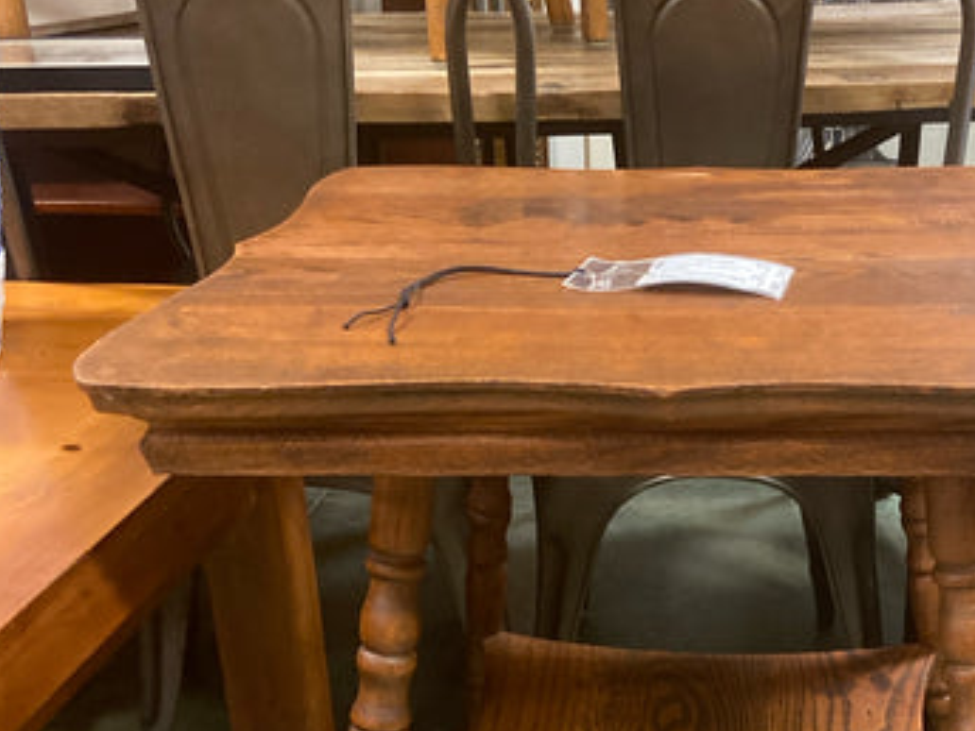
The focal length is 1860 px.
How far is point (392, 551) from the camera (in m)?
1.17
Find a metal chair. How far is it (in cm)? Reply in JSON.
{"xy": [239, 92], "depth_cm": 159.8}
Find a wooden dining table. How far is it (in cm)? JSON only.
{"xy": [840, 80], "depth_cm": 180.7}
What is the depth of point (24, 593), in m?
1.11
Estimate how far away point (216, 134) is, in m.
1.62
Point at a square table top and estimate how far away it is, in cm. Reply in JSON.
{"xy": [684, 372], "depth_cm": 100.6}
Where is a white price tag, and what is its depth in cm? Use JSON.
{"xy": [684, 273], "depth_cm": 114.4}
